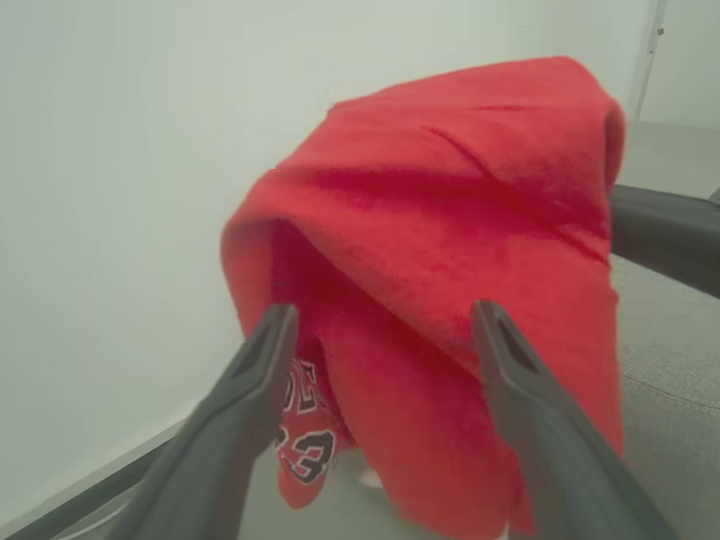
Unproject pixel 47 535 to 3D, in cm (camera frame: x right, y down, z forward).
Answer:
(-42.9, 36.4, 60.7)

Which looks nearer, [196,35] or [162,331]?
[196,35]

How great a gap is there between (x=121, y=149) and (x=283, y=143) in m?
0.22

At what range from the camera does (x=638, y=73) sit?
148.4 cm

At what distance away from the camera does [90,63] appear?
1.557 ft

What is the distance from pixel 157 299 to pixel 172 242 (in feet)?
0.27

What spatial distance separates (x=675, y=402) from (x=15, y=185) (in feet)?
2.14

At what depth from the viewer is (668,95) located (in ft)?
4.60

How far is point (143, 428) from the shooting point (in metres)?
0.68

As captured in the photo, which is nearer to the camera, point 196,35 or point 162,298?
point 196,35

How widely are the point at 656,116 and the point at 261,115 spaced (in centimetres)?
145.3

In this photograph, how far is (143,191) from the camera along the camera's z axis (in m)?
0.56

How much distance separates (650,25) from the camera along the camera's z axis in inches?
56.15

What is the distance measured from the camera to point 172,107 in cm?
54.6

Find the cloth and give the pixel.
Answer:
(446, 209)

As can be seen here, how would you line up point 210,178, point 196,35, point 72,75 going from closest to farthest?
1. point 72,75
2. point 196,35
3. point 210,178

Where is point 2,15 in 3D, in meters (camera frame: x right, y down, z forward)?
(-0.326, -0.232, 0.414)

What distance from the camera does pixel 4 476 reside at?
0.56 m
